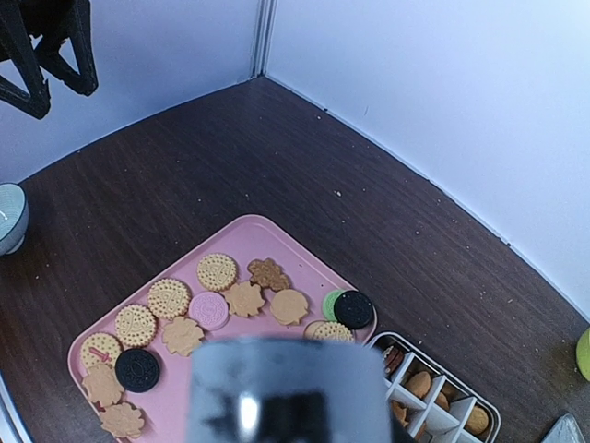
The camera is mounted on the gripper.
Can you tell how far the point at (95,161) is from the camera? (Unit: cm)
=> 43.3 cm.
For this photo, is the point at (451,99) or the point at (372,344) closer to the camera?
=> The point at (372,344).
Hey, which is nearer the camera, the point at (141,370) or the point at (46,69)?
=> The point at (46,69).
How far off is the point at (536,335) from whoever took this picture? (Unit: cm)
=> 37.7 cm.
